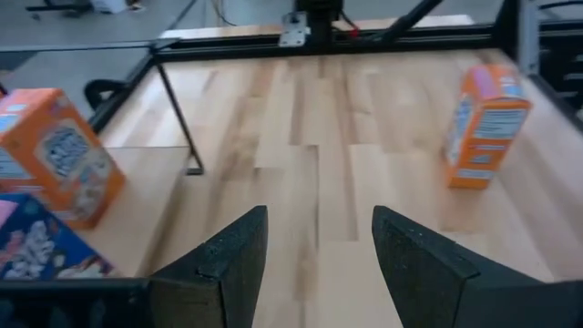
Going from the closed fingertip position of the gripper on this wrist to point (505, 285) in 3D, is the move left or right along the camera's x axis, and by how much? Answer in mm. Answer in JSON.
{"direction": "right", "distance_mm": 27}

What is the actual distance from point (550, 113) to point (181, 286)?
57.5 centimetres

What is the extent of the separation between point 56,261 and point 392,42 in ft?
2.05

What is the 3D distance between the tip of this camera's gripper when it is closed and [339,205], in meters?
0.25

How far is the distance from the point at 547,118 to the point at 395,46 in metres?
0.29

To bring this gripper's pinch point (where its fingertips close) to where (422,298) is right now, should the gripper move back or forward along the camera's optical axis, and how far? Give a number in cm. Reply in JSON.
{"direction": "back", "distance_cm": 3.7}

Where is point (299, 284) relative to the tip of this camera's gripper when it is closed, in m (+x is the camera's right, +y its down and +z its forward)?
(-0.005, 0.097, 0.181)

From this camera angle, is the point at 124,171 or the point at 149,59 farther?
the point at 149,59

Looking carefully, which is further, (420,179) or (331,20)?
(331,20)

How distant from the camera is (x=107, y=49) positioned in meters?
2.79

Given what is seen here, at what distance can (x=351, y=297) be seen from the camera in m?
0.28

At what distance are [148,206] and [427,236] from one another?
0.31 meters

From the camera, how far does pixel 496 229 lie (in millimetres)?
316

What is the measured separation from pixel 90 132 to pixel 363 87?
417 millimetres

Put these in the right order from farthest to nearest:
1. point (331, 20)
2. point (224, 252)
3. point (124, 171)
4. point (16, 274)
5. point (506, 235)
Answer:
point (331, 20) > point (124, 171) > point (506, 235) > point (16, 274) > point (224, 252)

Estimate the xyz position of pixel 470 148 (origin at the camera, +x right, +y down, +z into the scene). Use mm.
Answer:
(188, -20, 312)

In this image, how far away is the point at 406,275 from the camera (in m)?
0.08

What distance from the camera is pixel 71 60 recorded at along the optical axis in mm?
2681

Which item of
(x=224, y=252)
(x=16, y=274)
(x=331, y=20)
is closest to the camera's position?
(x=224, y=252)

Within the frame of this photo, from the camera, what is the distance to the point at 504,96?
27.4 centimetres

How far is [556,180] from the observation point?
35.5 centimetres

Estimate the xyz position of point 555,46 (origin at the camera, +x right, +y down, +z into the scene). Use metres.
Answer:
(0.514, -0.236, 0.575)

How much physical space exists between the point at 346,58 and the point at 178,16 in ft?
10.05

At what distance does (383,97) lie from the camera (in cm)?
50.0

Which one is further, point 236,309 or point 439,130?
point 439,130

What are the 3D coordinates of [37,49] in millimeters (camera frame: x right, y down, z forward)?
(-2489, -1137, 2836)

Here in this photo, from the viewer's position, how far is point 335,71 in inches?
22.45
